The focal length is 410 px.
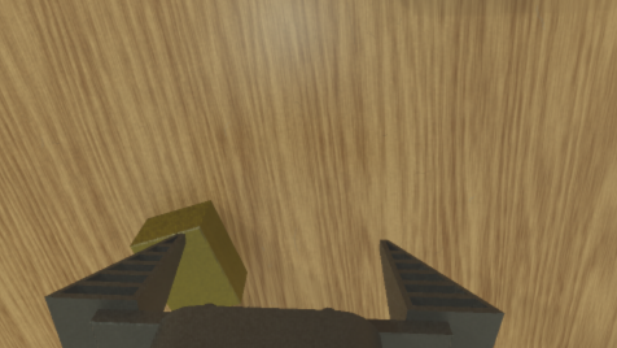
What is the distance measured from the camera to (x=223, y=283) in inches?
7.67

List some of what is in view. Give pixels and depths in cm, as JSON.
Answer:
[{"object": "block", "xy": [202, 257], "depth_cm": 18.8}]

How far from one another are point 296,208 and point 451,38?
10.2 centimetres

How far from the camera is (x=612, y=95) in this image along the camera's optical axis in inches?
6.98

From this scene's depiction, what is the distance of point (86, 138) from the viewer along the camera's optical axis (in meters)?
0.19

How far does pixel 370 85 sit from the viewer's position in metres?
0.18

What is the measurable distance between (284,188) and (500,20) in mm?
115

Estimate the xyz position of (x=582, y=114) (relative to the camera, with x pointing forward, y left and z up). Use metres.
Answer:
(0.181, -0.117, 0.025)

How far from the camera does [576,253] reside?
0.21 m

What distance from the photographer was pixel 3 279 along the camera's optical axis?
22.7 cm

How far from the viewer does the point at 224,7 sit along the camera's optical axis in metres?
0.16

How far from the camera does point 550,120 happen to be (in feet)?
0.60

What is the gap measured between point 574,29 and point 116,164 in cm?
20.4

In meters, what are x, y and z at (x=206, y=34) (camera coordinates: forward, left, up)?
(0.167, 0.041, 0.056)
